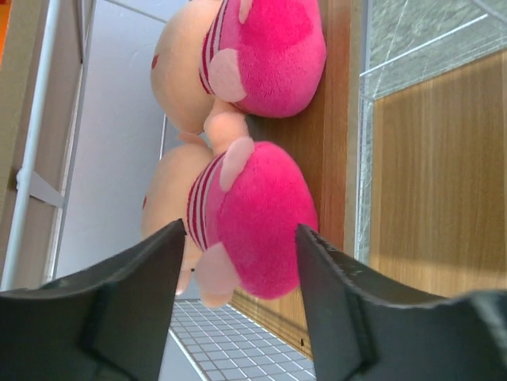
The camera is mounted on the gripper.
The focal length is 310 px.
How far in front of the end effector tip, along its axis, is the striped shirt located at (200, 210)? 1.0 inches.
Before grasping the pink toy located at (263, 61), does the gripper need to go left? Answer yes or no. No.
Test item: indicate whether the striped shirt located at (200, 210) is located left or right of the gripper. Left.
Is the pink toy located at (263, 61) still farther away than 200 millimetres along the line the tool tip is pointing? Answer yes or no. No.
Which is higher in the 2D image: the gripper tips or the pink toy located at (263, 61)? The pink toy located at (263, 61).
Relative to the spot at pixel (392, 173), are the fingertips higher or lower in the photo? Lower.
